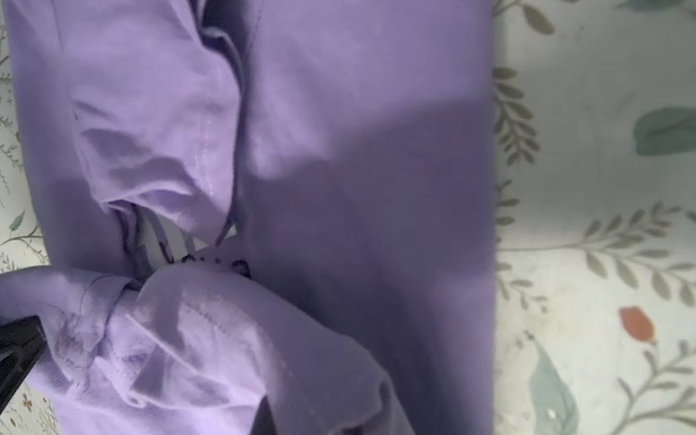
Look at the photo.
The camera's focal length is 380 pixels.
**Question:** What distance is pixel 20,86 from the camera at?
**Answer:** The photo places pixel 20,86 at a depth of 17.2cm.

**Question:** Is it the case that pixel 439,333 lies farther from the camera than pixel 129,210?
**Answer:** no

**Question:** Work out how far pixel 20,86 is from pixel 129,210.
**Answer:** Straight-line distance, pixel 20,86 to pixel 129,210: 8.9cm.

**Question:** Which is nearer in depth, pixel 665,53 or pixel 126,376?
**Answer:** Of pixel 665,53 and pixel 126,376, nearest the camera position is pixel 665,53.

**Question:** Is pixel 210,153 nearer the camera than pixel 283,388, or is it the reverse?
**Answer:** Between pixel 210,153 and pixel 283,388, the one more in the foreground is pixel 283,388.

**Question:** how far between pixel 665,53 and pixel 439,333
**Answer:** The real-world distance between pixel 665,53 and pixel 439,333 is approximately 9.2cm.

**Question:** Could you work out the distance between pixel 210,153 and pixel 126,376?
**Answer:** The distance of pixel 210,153 from pixel 126,376 is about 9.4cm.

